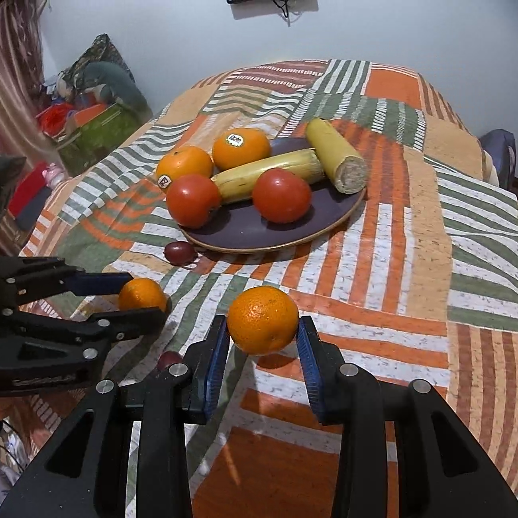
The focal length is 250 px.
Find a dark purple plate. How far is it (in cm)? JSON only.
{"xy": [238, 229], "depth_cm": 22.2}
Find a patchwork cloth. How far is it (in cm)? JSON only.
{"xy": [421, 286], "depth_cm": 14.8}
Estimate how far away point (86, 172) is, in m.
0.336
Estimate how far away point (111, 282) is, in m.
0.166
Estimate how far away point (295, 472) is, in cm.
9.4
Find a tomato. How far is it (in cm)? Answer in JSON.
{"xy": [282, 197], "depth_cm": 18.4}
